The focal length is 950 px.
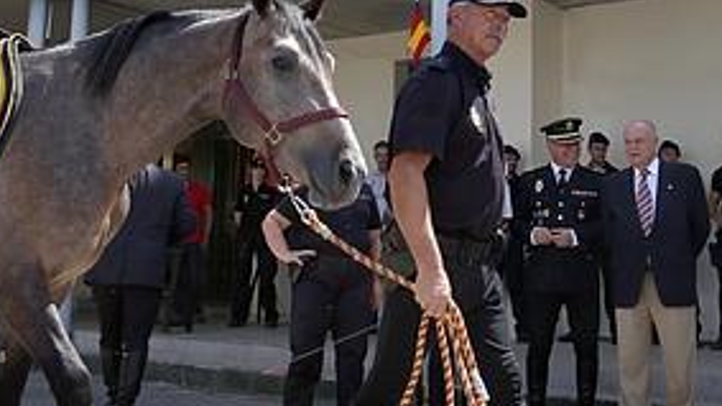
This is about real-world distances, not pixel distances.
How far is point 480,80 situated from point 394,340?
928 millimetres

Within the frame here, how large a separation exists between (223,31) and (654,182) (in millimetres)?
3729

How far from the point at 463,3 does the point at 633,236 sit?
3147 mm

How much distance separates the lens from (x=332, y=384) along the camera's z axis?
7.86 meters

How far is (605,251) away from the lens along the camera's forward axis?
21.9 feet

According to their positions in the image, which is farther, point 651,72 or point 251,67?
point 651,72

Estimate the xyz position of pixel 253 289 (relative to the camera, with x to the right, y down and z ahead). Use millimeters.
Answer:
(-1345, 1075, 11760)

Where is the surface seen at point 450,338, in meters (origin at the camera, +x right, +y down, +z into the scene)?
(0.28, 0.43, 3.10)

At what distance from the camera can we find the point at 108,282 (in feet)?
22.4

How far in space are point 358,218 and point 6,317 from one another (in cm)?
350

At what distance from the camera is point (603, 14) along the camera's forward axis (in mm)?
10640

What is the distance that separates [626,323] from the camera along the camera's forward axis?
6.01m

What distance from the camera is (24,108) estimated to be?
3115 mm

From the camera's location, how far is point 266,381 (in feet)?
26.7

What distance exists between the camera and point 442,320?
9.78ft

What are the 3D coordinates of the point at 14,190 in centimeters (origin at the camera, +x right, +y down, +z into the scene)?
(-111, -4, 296)

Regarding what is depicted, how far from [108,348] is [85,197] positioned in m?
4.15

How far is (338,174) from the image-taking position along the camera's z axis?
9.20 ft

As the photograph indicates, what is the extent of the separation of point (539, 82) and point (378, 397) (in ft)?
24.9

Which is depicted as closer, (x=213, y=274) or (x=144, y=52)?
(x=144, y=52)

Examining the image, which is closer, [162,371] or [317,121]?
[317,121]

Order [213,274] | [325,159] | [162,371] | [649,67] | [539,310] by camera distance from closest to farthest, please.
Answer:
[325,159] → [539,310] → [162,371] → [649,67] → [213,274]

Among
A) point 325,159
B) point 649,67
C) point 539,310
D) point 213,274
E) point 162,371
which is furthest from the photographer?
point 213,274
